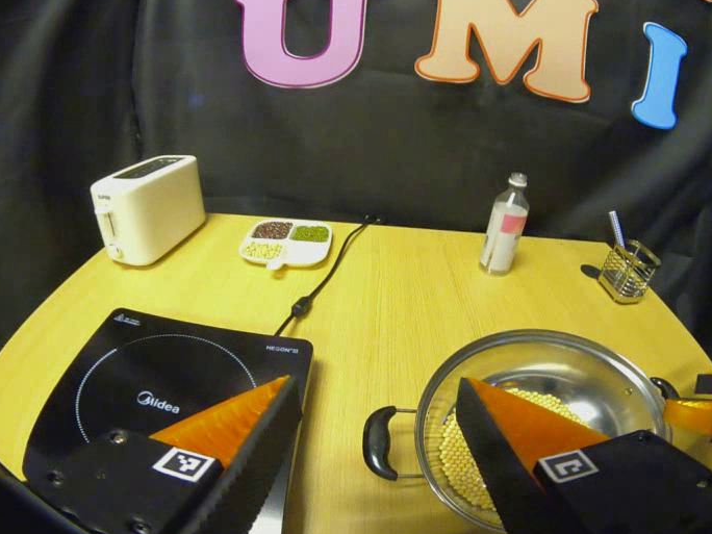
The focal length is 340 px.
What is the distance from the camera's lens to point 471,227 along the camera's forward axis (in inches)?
25.88

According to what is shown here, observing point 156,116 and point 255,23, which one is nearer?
point 255,23

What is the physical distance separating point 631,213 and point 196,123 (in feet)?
3.323

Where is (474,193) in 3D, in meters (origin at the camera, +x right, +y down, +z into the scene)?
(0.232, -0.164, 0.611)

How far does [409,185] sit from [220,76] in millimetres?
482

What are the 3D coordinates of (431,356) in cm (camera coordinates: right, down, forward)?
(8.4, 11.7, 35.9)

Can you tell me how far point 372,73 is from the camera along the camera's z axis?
50.2 centimetres

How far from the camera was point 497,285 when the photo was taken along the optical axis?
488mm

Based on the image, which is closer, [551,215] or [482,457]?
[482,457]

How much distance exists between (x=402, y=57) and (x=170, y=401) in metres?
0.640

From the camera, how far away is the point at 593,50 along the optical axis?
370 mm

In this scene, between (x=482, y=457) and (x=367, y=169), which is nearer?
(x=482, y=457)

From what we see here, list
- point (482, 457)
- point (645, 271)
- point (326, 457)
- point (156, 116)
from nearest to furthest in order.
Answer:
1. point (482, 457)
2. point (326, 457)
3. point (645, 271)
4. point (156, 116)

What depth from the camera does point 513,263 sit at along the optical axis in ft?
1.787

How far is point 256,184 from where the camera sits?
26.84 inches

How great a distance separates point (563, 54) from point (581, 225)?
42.6cm

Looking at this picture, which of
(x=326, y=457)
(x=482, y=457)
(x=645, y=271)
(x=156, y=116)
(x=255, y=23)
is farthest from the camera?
(x=156, y=116)

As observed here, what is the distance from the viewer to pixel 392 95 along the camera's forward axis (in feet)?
1.716

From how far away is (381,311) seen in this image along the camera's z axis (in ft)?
1.400

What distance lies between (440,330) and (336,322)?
0.130m

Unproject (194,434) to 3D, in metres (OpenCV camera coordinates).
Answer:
(-0.058, 0.068, 0.094)

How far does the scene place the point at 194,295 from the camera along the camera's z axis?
16.83 inches

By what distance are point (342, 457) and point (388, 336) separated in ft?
0.580
